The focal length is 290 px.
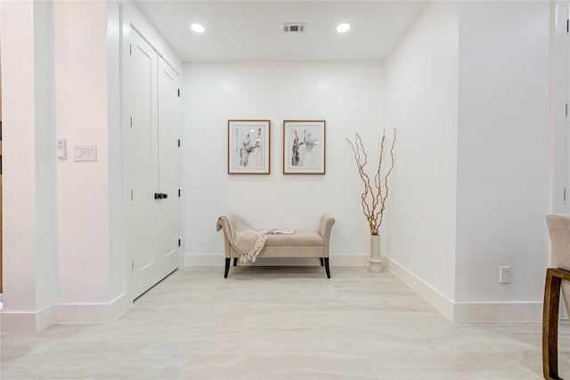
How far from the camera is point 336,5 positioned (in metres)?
2.64

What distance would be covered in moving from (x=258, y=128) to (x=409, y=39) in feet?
6.44

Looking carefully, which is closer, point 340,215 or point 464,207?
point 464,207

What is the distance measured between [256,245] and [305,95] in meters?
2.03

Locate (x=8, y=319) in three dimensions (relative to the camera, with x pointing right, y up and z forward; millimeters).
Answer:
(-1888, -888, 2002)

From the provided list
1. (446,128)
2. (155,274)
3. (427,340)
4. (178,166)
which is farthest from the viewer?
(178,166)

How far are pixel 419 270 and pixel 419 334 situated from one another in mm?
910

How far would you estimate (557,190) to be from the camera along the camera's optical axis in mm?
2141

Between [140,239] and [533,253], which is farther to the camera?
[140,239]

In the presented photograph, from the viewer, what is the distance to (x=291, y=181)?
3.85m

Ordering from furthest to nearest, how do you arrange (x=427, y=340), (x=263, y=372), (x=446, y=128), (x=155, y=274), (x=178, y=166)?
(x=178, y=166)
(x=155, y=274)
(x=446, y=128)
(x=427, y=340)
(x=263, y=372)

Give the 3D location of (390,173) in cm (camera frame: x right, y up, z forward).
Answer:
(131, 20, 365)

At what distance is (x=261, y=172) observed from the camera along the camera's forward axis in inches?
151

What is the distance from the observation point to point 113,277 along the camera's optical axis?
2.23 metres

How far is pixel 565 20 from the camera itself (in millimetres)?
2133

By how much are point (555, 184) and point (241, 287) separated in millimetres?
2763

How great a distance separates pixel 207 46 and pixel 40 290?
2836 mm

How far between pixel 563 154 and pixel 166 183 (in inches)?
141

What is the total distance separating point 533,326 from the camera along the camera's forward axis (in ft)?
7.02

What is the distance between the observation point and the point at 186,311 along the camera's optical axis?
2.39 metres

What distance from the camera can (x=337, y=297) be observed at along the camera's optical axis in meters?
2.71

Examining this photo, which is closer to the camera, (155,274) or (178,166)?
(155,274)

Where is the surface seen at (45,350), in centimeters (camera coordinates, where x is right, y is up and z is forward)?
(-146, -98, 180)
